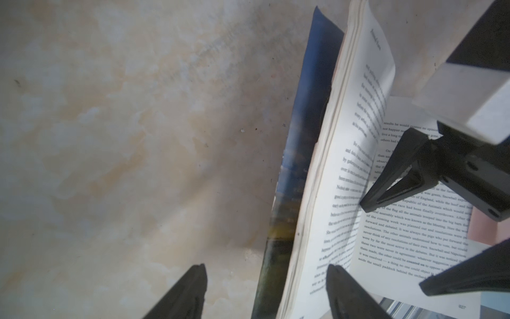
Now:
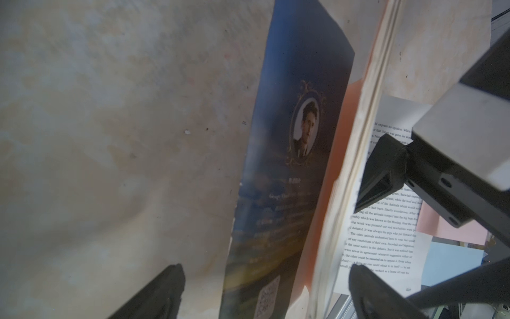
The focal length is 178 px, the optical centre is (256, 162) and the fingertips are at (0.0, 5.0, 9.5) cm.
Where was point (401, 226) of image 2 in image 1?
[446, 230]
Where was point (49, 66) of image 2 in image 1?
[168, 87]
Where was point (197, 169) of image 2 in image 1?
[248, 159]
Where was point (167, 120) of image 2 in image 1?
[230, 121]
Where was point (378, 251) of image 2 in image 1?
[417, 254]
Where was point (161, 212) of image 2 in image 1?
[221, 189]
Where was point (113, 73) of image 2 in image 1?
[200, 90]
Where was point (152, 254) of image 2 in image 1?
[212, 221]
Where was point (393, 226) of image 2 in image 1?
[435, 230]
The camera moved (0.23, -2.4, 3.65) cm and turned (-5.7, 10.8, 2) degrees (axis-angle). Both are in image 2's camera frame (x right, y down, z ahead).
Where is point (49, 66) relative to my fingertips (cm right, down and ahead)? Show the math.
Match in image 1: (168, 87)
Lens distortion: small
Corrected for the turn = (168, 87) rotated by (5.7, -10.8, -2) degrees = (111, 58)
Disparity in x = 111 - 49 = 62 px
Pixels from centre = 111 - 256 = -145 px
Depth = (focal length * move right - pixels from centre * move ahead) / disparity = (178 * 0.23 - (-145) * 3.65) / 62 = (40.94 - (-529.25)) / 62 = 570.19 / 62 = 9.2 cm
Right of the camera ~ -10.7 cm
Down from the camera ~ -4.7 cm
From the fingertips = (right, down, depth) - fingertips = (-10.7, -4.7, 9.2) - (0.0, 5.0, 9.5) = (-10.7, -9.7, -0.3) cm
Between the fingers? no
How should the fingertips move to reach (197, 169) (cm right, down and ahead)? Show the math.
Match in image 1: (248, 159)
Lens distortion: small
Corrected for the turn = (248, 159) rotated by (5.7, -10.8, -2) degrees = (213, 142)
Disparity in y = 142 - 169 = -27 px
Pixels from centre = 142 - 162 = -20 px
Depth = (focal length * move down - pixels from centre * move ahead) / disparity = (178 * (-2.4) - (-20) * 3.65) / (-27) = (-427.2 - (-73)) / (-27) = -354.2 / (-27) = 13.1 cm
Right of the camera = (x - centre x) * depth / focal length = (197 - 256) * 13.1 / 178 = -4.3 cm
Down from the camera = (y - centre y) * depth / focal length = (169 - 162) * 13.1 / 178 = 0.5 cm
From the fingertips = (right, down, depth) - fingertips = (-4.3, 0.5, 13.1) - (0.0, 5.0, 9.5) = (-4.3, -4.5, 3.6) cm
Between the fingers? no
